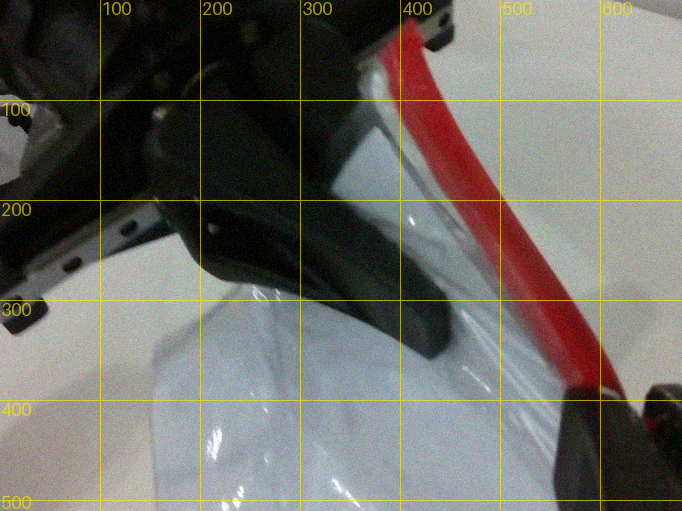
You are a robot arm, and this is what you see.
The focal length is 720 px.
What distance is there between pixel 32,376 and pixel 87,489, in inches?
5.0

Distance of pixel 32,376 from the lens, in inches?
18.4

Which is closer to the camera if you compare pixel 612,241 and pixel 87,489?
pixel 612,241

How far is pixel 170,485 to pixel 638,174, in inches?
9.9

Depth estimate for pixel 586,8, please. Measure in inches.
16.4

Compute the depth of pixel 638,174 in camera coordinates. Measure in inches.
12.2

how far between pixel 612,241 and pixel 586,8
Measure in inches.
7.3

